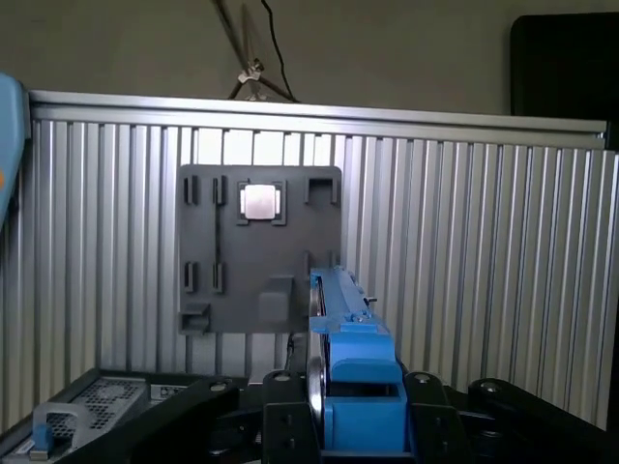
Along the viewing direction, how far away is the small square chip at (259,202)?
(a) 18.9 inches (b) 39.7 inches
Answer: (a) 18.9 inches
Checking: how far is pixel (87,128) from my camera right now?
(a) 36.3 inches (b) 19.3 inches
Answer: (b) 19.3 inches
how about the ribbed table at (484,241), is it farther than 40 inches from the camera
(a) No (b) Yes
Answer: (a) No
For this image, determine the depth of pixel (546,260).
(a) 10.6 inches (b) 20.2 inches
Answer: (b) 20.2 inches
